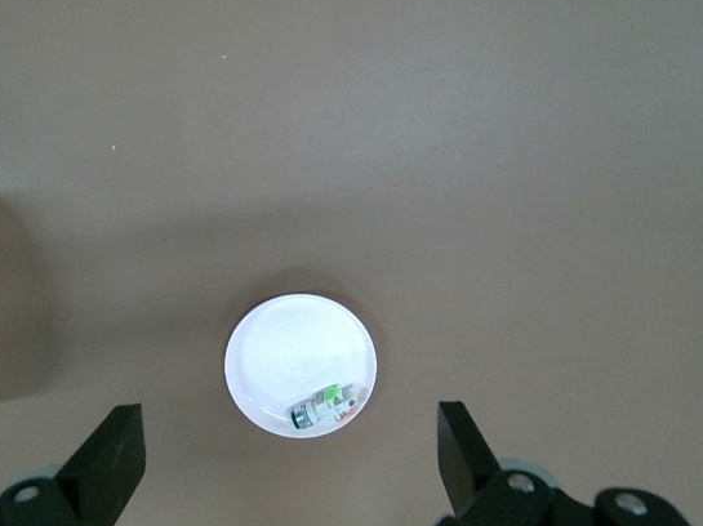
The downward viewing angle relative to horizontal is 78 deg.
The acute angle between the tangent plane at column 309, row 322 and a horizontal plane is 2 deg.
